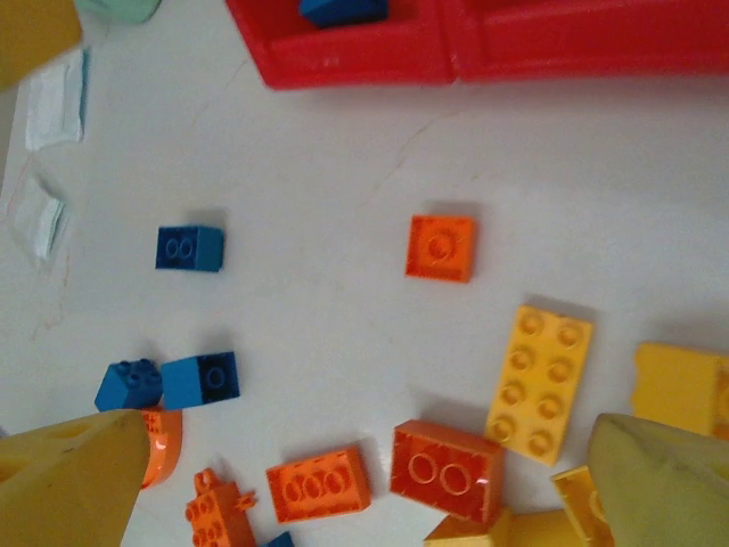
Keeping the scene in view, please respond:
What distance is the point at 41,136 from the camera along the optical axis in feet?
1.61

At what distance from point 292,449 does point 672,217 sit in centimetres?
23.4

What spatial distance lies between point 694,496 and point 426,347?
0.547 feet

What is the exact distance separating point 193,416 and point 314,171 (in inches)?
7.86

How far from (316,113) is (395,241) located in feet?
0.34

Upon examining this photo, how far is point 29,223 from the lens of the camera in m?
0.48

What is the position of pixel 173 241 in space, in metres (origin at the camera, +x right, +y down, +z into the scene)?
(-0.135, -0.023, 0.319)

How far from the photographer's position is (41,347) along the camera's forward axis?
46.7 cm

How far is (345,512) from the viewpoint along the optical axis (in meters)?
0.23

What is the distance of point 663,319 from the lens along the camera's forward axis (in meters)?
0.18

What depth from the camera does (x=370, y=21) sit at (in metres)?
0.25

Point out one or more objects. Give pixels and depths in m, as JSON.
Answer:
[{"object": "yellow plate", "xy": [541, 382], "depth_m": 0.191}, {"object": "orange square", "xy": [441, 246], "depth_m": 0.222}, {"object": "upside-down orange brick", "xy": [447, 468], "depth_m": 0.200}]

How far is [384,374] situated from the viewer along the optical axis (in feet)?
0.80

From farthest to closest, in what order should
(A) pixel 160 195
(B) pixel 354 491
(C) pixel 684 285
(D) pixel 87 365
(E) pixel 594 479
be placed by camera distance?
(D) pixel 87 365
(A) pixel 160 195
(B) pixel 354 491
(C) pixel 684 285
(E) pixel 594 479

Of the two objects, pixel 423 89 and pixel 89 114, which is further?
pixel 89 114

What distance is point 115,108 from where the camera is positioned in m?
0.41

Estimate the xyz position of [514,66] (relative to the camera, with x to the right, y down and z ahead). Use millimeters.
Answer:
(63, -85, 183)

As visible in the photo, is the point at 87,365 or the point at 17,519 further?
the point at 87,365
